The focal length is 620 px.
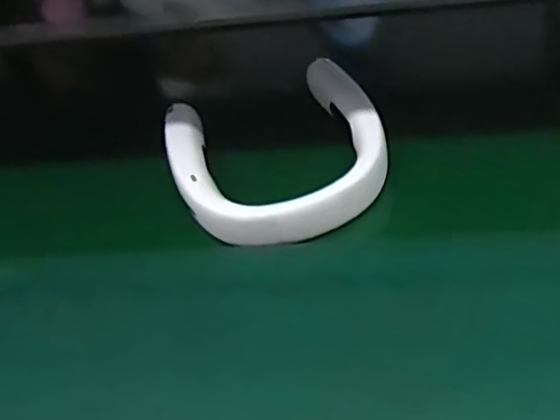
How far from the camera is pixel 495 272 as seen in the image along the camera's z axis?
1.797ft

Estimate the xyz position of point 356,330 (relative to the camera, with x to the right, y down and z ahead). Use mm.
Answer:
(75, 117, 603)

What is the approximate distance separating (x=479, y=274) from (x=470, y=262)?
1.3 centimetres

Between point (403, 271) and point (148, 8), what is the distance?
1.62 m

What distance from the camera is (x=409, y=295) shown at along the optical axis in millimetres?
566

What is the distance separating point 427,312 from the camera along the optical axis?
56.3 cm

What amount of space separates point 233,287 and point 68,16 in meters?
1.39

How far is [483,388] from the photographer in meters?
0.55

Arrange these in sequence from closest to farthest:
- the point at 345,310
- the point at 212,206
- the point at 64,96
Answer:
the point at 212,206, the point at 345,310, the point at 64,96

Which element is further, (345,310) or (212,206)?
(345,310)

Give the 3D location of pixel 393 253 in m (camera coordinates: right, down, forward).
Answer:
(0.105, 0.040, 0.565)

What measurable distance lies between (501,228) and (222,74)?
4.992 feet

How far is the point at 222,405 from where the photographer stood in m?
0.62

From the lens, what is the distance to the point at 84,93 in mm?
1764

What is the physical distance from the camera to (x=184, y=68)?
190.5cm

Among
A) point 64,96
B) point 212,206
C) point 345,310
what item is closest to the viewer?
point 212,206

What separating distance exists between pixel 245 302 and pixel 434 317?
0.19 m

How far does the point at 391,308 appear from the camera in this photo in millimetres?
574

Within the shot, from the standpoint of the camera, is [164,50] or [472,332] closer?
[472,332]

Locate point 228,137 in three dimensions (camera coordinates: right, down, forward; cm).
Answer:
(-16.5, -24.3, 210.3)

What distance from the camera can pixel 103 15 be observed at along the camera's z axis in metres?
1.87

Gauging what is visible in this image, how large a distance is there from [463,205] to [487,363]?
0.14 metres

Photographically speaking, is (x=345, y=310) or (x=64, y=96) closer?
(x=345, y=310)
